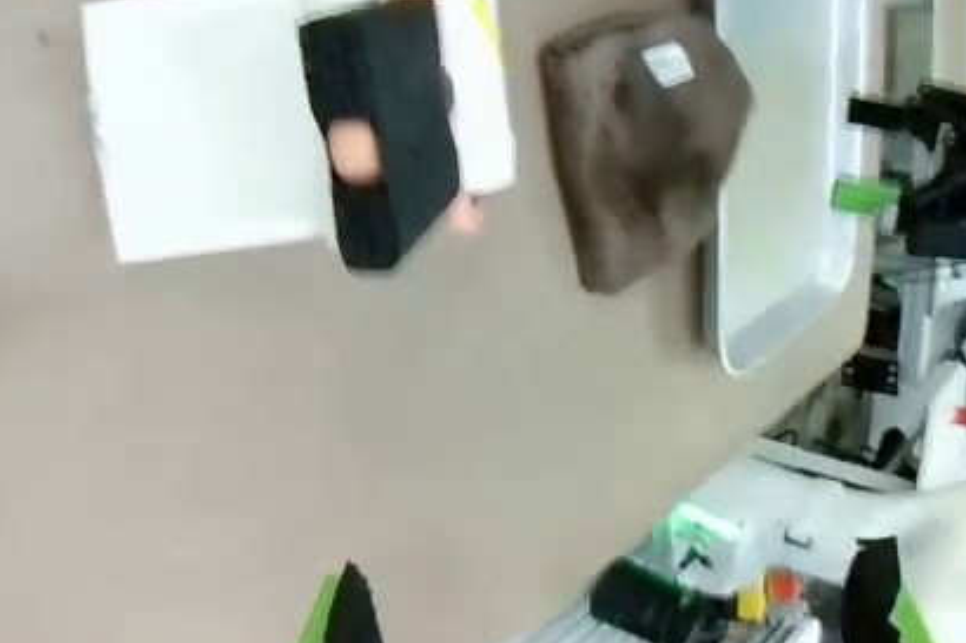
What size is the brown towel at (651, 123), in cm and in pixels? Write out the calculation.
Real size ≈ 16.0 cm
Edges: (634, 16), (674, 255)
Size in pixels = √((674 − 634)² + (255 − 16)²) = 242 px
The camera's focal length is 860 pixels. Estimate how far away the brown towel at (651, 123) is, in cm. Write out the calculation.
Depth = focal length × real size / size in pixels = 860 × 16.0 / 242 = 56.9 cm
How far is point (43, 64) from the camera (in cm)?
27.3
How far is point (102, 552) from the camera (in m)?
0.328
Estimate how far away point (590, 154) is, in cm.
50.8
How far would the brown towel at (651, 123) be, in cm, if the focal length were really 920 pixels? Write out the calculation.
Depth = focal length × real size / size in pixels = 920 × 16.0 / 242 = 60.8 cm
